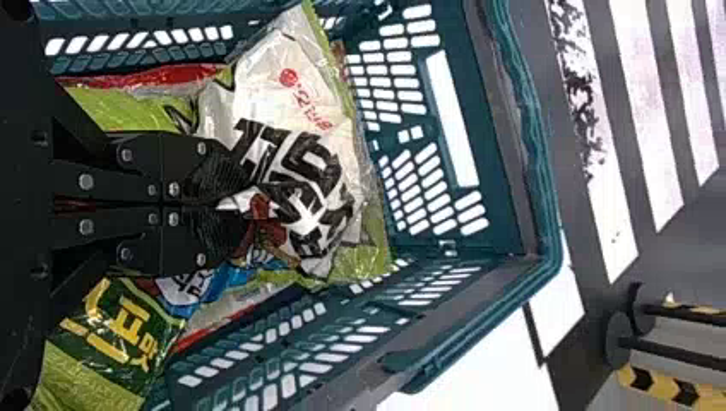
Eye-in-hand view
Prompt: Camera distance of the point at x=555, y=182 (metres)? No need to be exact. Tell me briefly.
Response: Depth: 1.8 m.

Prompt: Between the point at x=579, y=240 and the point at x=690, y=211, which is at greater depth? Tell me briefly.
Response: The point at x=690, y=211, I'd say.

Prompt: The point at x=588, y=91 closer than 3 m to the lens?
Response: yep

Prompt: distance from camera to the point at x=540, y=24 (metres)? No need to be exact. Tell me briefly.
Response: It's roughly 1.8 m from the lens.

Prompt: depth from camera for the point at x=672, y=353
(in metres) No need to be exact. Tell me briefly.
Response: 1.8 m.

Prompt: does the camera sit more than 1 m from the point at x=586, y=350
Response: yep

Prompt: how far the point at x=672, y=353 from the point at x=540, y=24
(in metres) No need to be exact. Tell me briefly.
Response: About 1.8 m, straight-line.

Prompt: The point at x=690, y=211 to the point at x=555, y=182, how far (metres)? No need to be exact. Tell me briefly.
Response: Approximately 1.9 m.

